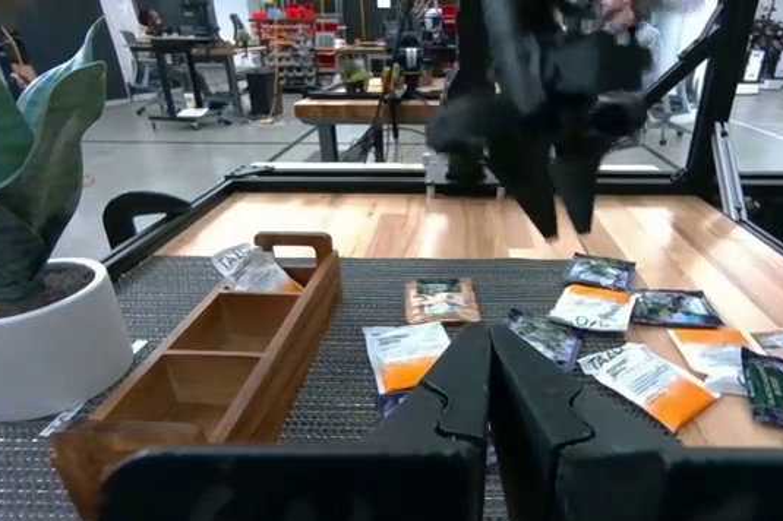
Were the wooden tray near (208,394) exchanged with an item placed at the very middle of the picture, in which direction, left or right, would the item be carried? Answer in JSON.
Answer:
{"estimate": "left"}
If this photo were mirrored left to right, would the part of the white pot near (56,350) end up on the right half? Answer in JSON.
Answer:
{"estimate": "yes"}
